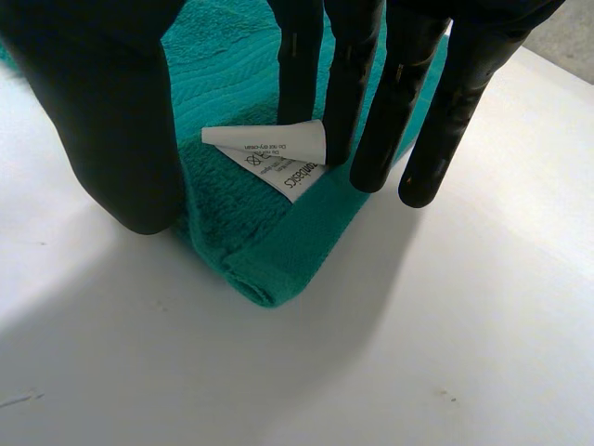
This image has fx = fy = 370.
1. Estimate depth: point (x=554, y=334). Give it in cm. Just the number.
17.7
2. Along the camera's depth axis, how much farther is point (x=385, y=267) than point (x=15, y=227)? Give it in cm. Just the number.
4.5
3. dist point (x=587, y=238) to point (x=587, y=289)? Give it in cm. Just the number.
4.5
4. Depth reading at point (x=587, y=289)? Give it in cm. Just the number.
20.4
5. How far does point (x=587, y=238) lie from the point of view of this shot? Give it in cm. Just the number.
23.2
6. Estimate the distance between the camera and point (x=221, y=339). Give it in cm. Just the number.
12.0
